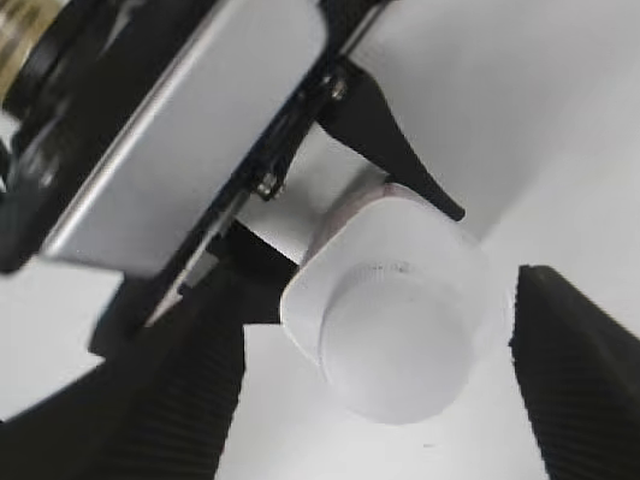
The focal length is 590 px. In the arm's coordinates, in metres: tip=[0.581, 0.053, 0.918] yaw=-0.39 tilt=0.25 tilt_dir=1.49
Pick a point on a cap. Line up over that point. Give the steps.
Cap: pixel (391, 350)
Going straight down, the gripper lands at: (386, 283)
Offset right in the picture ≈ 0.001 m
Offset up in the picture ≈ -0.016 m
Picture right, in the arm's axes = (cos(yaw), sin(yaw)) = (cos(-0.39), sin(-0.39)) = (0.925, -0.380)
Picture up, in the arm's axes = (-sin(yaw), cos(yaw)) = (0.380, 0.925)
Move = offset right × picture right + offset up × picture up = 0.001 × (0.925, -0.380) + (-0.016) × (0.380, 0.925) = (-0.005, -0.015) m
New position = tip + move = (0.581, 0.053) + (-0.005, -0.015) = (0.576, 0.038) m
Distance to move = √((-0.005)² + (-0.015)²) = 0.016 m
Lined up to begin with (within 0.02 m)? 0.016 < 0.02, so yes
